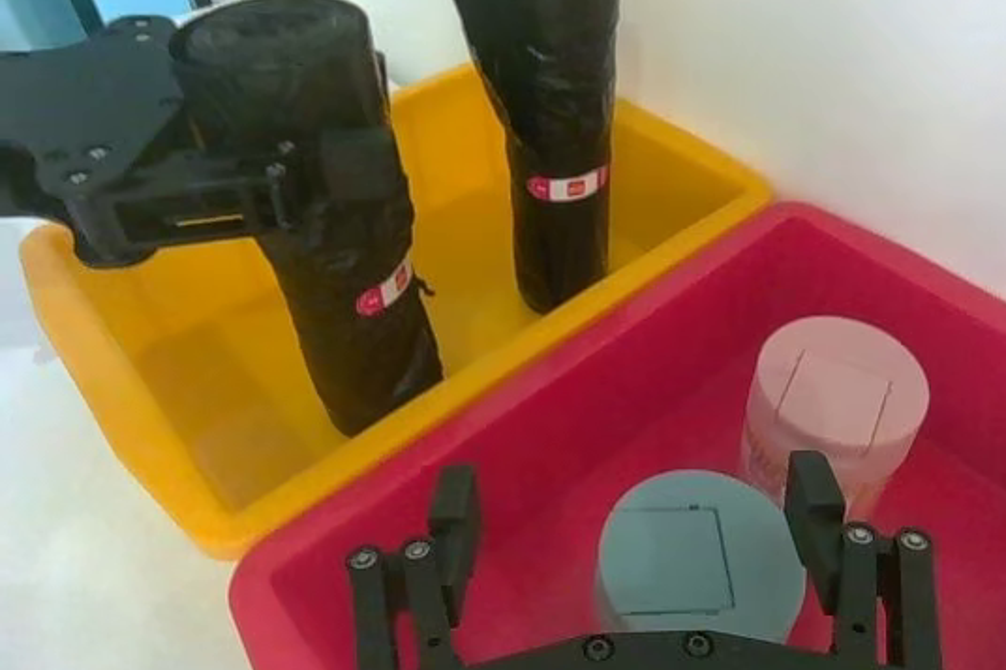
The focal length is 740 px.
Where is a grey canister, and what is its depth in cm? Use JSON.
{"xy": [685, 550], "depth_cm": 17.5}
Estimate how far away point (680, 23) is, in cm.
31.0
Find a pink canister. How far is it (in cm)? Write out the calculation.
Position in the image: (836, 400)
Opposite edges: (749, 396), (919, 430)
Span in the image = √((919 - 749)² + (430 - 396)²) = 173 px
Real span ≈ 4.7 cm
Distance = focal length × real span / span in the image = 740 × 4.7 / 173 = 20.1 cm
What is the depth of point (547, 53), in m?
0.248
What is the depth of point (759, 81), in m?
0.295
